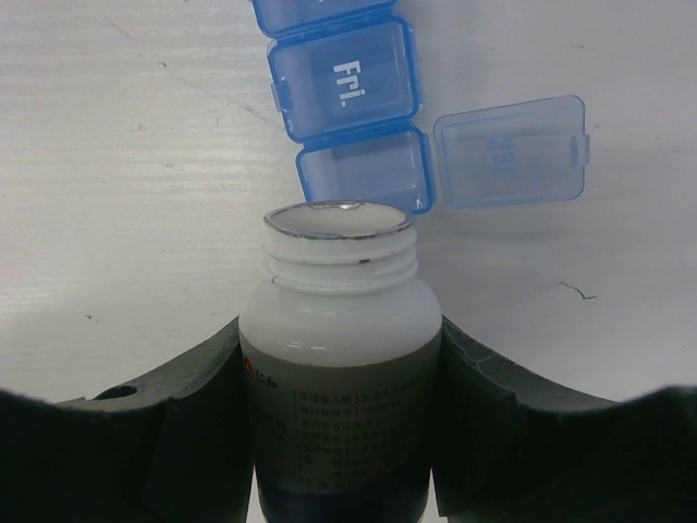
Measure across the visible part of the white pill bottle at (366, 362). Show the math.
Physical size ≈ 4.4 cm
Endpoints: (244, 362), (437, 362)
Size in pixels = 437 - 244 = 193 px
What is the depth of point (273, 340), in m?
0.089
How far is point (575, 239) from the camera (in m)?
0.157
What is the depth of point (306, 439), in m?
0.091
